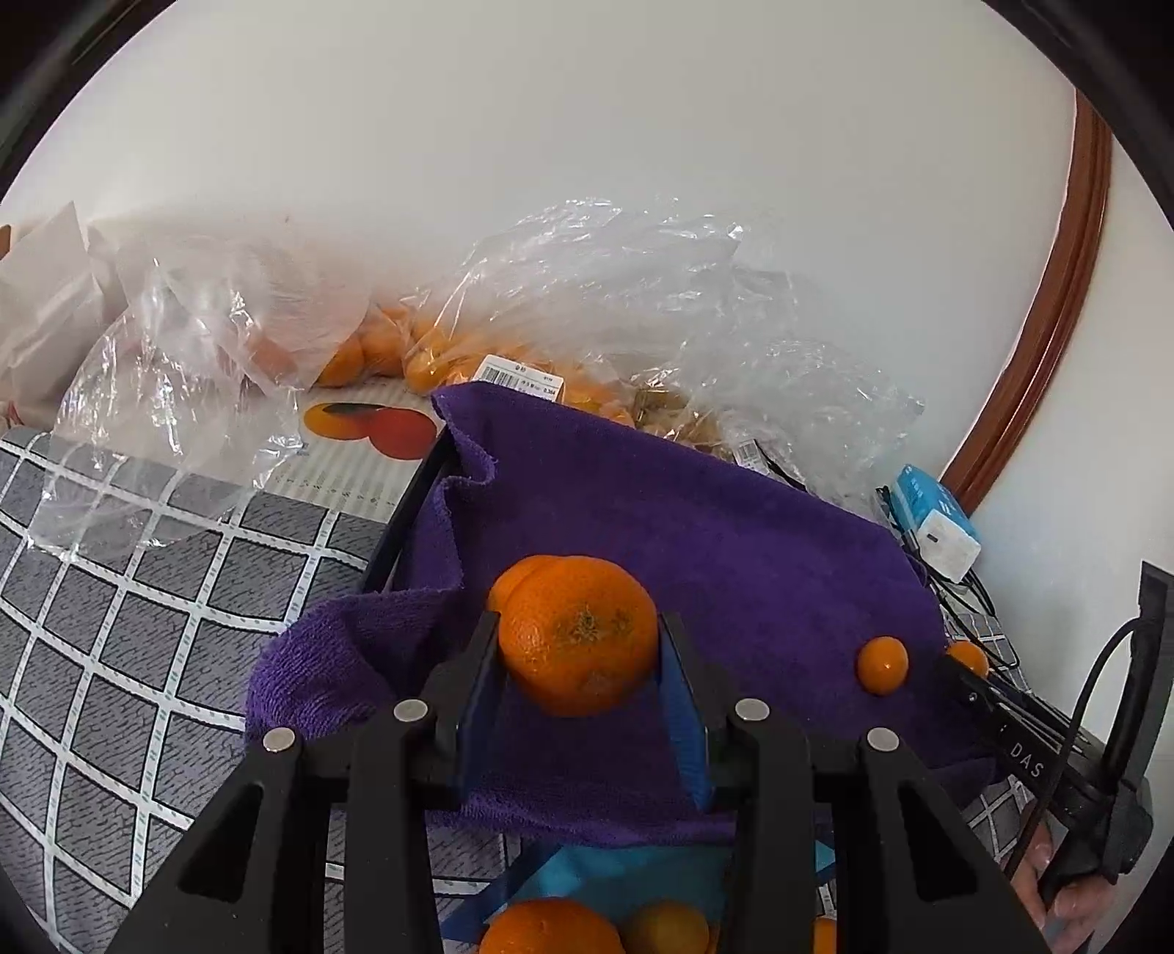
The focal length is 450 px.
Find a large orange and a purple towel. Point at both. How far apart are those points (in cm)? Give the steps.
Large orange: pixel (577, 634), depth ≈ 10.1 cm
Purple towel: pixel (780, 584), depth ≈ 25.2 cm
Difference in the image plane ≈ 12.3 cm
Depth difference = 25.2 - 10.1 = 15.1 cm
Total distance = √(difference in the image plane² + depth difference²) = √(12.3² + 15.1²) = 19.5 cm
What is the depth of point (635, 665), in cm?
10.3
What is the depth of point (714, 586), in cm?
22.9
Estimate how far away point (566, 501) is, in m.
0.240
